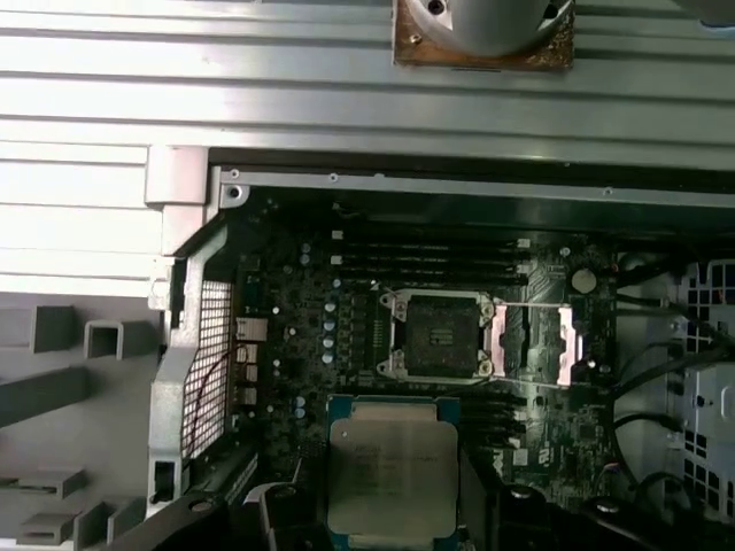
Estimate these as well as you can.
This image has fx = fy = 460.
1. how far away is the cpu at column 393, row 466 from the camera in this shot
The camera is 15 cm from the cpu at column 393, row 466.
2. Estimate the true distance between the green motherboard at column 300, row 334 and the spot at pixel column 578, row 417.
It comes to 24 cm.
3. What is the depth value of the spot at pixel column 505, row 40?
Maybe 37 cm.
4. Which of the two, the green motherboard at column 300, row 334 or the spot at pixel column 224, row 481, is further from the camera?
That would be the green motherboard at column 300, row 334.
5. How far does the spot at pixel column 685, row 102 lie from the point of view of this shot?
Its depth is about 40 cm.
